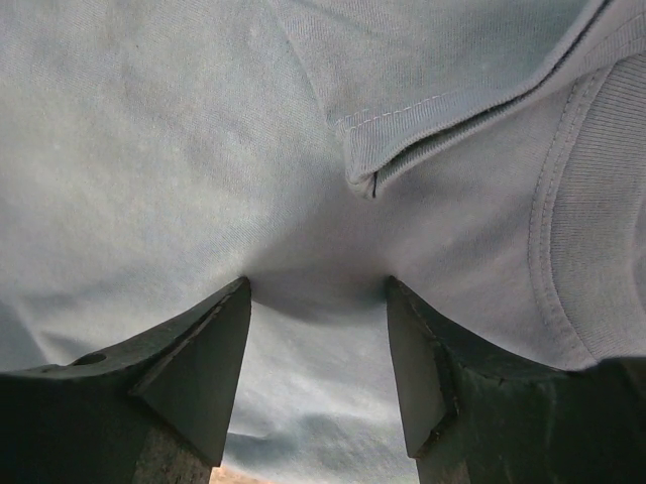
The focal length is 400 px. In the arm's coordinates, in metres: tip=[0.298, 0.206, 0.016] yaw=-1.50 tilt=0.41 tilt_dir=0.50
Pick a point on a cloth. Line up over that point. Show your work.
Cloth: pixel (313, 148)
Where the gripper would land: (318, 285)
Gap right in the image ≈ 0.000 m
Gap up in the image ≈ 0.053 m
Image right, in the arm's axes = (cos(yaw), sin(yaw)) = (cos(-1.50), sin(-1.50)) = (0.071, -0.997)
Image up, in the arm's axes = (-sin(yaw), cos(yaw)) = (0.997, 0.071)
Move = gap right × image right + gap up × image up = 0.000 × (0.071, -0.997) + 0.053 × (0.997, 0.071) = (0.053, 0.004) m
Goal = tip + move = (0.298, 0.206) + (0.053, 0.004) = (0.351, 0.210) m
Distance to move = √(0.053² + 0.004²) = 0.053 m
Lined up before the move (within 0.02 m)? 0.053 ≥ 0.02, so no
